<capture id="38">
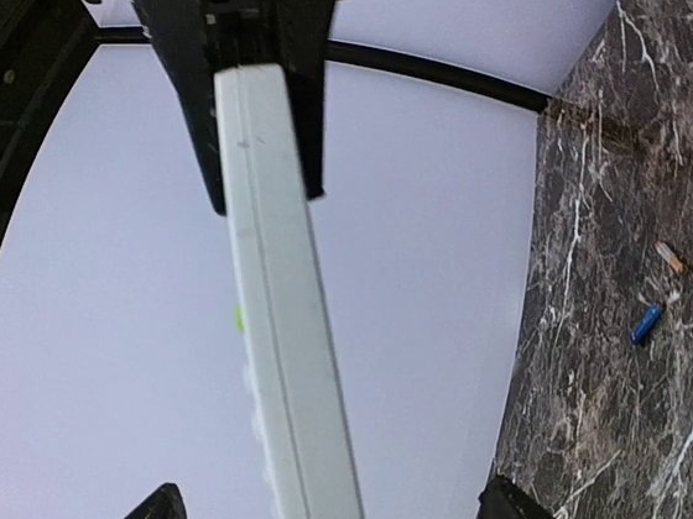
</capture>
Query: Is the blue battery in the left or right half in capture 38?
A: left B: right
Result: B
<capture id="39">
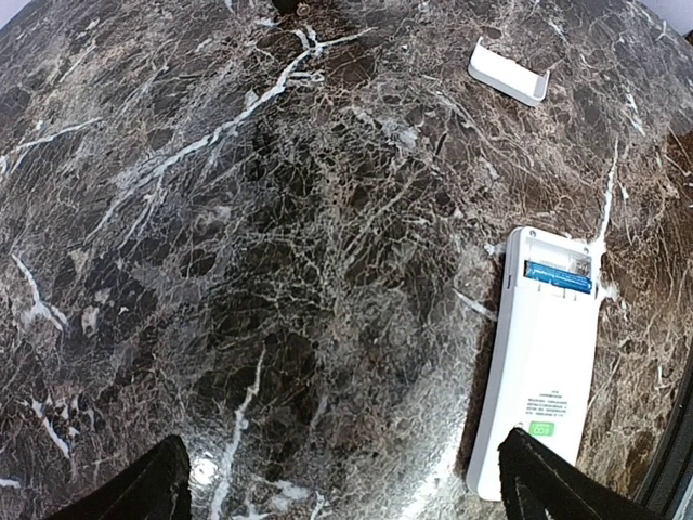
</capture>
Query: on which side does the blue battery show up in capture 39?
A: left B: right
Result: B
